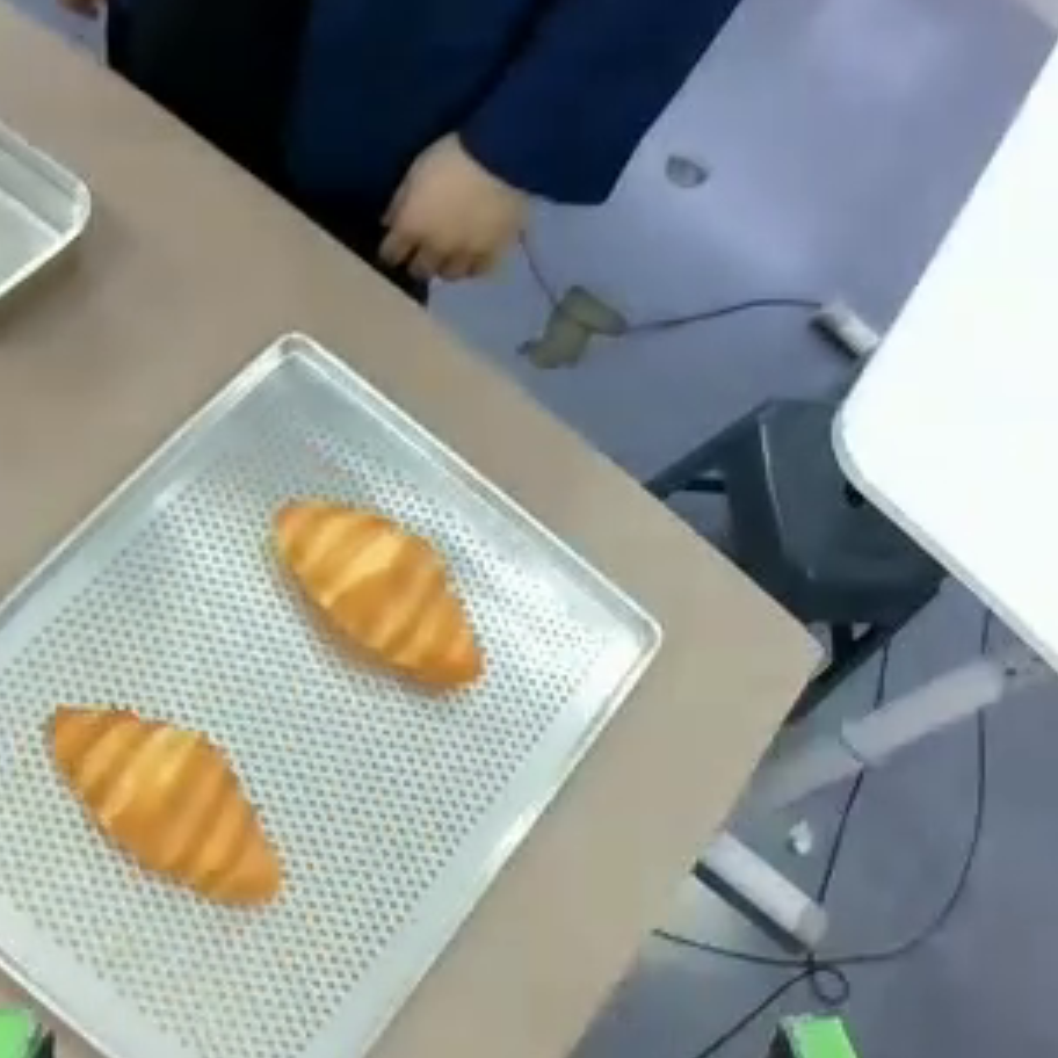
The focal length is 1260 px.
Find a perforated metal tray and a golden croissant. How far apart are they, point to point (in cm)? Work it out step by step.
Perforated metal tray: pixel (391, 788), depth ≈ 70.6 cm
Golden croissant: pixel (158, 788), depth ≈ 62.3 cm
Gap in the image plane ≈ 11.6 cm
Depth gap = 70.6 - 62.3 = 8.3 cm
Total distance = sqrt(gap in the image plane^2 + depth gap^2) = sqrt(11.6^2 + 8.3^2) = 14.3 cm
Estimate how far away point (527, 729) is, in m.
0.740
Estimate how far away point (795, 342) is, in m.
2.128
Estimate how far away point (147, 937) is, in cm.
64.2
